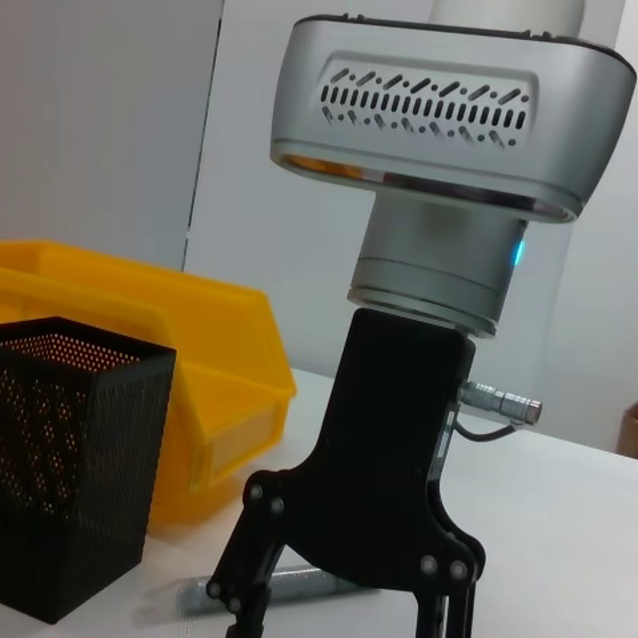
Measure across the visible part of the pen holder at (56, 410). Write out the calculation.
Real span ≈ 13.7 cm
Opposite edges: (23, 611), (67, 322)
Apparent span = √((67 - 23)² + (611 - 322)²) = 292 px
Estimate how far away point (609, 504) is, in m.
0.63
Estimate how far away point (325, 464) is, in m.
0.24
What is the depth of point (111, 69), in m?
0.74
